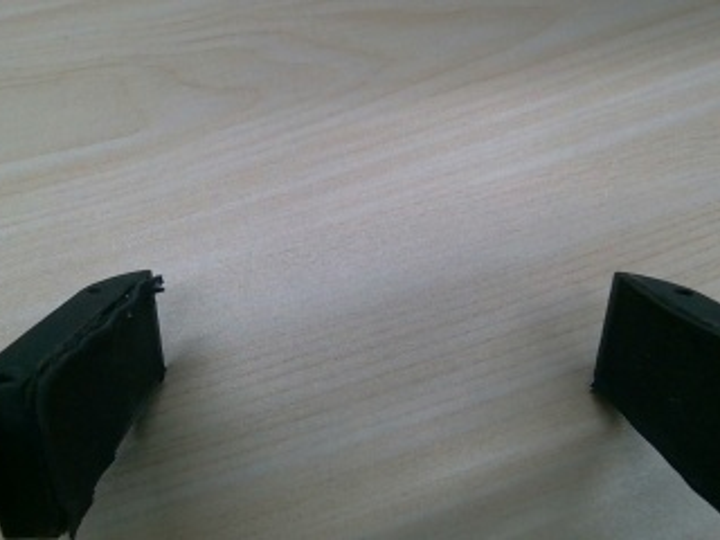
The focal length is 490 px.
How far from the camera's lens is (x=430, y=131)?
0.130 meters

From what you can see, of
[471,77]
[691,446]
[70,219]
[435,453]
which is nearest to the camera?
[691,446]

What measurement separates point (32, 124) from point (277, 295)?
86 millimetres

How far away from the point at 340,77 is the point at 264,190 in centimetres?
4.3

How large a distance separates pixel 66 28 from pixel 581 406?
0.574ft

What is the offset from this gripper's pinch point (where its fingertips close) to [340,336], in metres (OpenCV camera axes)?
(-0.008, 0.007, -0.010)

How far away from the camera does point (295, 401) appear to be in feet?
0.320

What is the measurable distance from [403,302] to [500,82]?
7.4cm

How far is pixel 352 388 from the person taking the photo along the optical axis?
0.099 metres

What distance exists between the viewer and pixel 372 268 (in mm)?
111

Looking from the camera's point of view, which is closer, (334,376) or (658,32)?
(334,376)

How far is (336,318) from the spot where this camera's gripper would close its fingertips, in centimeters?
1.2

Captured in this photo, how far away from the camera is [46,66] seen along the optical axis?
0.138m

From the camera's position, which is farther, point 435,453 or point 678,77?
point 678,77

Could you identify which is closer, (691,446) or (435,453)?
(691,446)

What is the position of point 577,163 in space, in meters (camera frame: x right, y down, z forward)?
(0.055, -0.027, 0.127)

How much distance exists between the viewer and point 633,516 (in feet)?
0.297

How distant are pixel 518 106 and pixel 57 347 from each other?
12.3cm

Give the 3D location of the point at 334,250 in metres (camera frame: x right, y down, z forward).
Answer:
(-0.006, -0.004, 0.113)

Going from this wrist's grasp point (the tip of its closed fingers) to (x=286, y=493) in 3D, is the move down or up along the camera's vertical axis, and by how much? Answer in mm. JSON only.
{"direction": "down", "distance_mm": 34}

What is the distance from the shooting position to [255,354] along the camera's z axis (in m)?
0.102

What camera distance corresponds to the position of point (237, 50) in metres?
0.142

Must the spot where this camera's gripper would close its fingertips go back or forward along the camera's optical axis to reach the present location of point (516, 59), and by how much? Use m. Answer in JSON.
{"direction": "forward", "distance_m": 0.029}

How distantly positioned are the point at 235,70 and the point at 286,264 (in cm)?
6.5

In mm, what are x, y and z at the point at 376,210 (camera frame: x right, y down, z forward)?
(4, -14, 119)

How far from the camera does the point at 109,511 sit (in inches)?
3.43

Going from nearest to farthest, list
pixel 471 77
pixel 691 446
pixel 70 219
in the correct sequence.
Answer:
1. pixel 691 446
2. pixel 70 219
3. pixel 471 77
